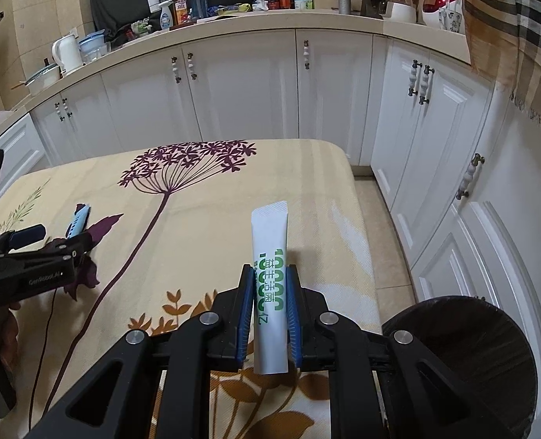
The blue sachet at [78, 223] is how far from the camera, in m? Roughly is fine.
Its depth is about 0.20m.
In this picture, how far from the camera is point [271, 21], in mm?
627mm from the camera.
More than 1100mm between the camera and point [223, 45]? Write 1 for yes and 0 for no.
0
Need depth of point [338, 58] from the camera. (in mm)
About 732mm.
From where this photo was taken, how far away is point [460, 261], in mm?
Around 427mm.
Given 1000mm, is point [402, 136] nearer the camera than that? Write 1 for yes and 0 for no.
1
